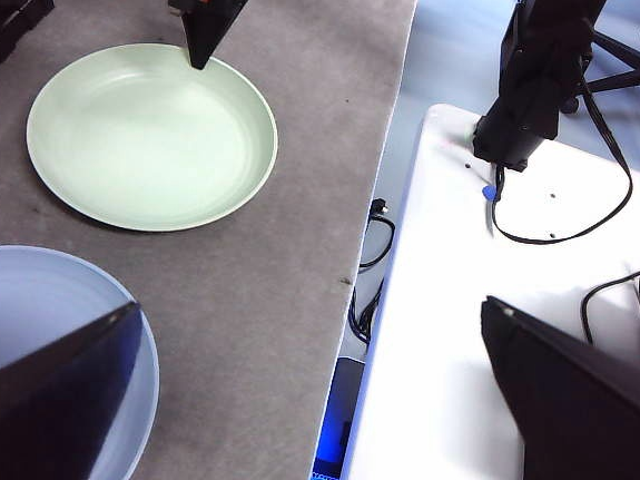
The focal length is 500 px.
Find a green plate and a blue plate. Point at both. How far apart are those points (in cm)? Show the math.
Green plate: at (148, 135), depth ≈ 45.1 cm
Blue plate: at (16, 313), depth ≈ 34.6 cm
Difference across the image ≈ 14.9 cm
Depth difference = 45.1 − 34.6 = 10.5 cm
Total distance = √(difference across the image² + depth difference²) = √(14.9² + 10.5²) = 18.2 cm
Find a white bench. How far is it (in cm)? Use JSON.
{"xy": [437, 313], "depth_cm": 42.7}
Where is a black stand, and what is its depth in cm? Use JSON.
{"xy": [527, 79], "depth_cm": 44.2}
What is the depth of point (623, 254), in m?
0.50
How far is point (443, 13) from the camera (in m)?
1.89
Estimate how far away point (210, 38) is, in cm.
44.7
